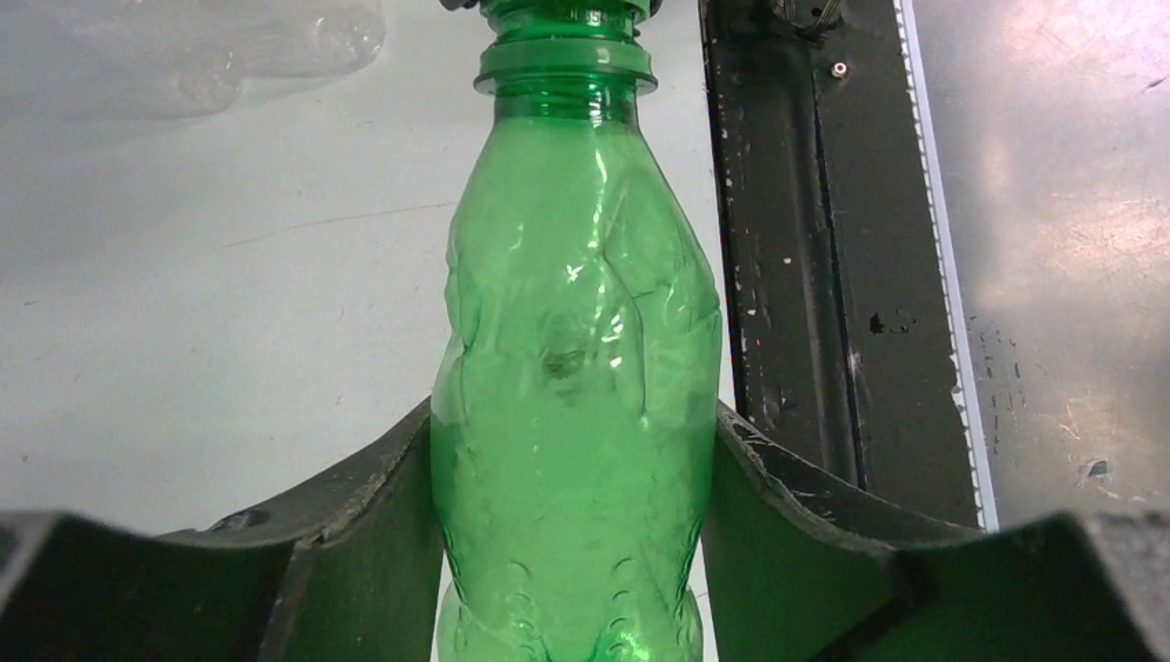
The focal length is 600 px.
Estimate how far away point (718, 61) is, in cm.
38.5
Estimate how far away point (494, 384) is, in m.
0.095
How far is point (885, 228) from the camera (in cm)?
35.3
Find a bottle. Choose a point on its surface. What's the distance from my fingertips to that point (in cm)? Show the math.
Where the fingertips would meet: at (579, 403), depth ≈ 14.9 cm
Bottle: at (578, 392), depth ≈ 9.3 cm
Ahead = object depth - fingertip depth = 9.3 - 14.9 = -5.6 cm
Right of the fingertips ≈ 0.1 cm
Down from the fingertips ≈ -0.8 cm
Total distance = √(ahead² + right² + down²) = √((-5.6)² + 0.1² + (-0.8)²) = 5.7 cm
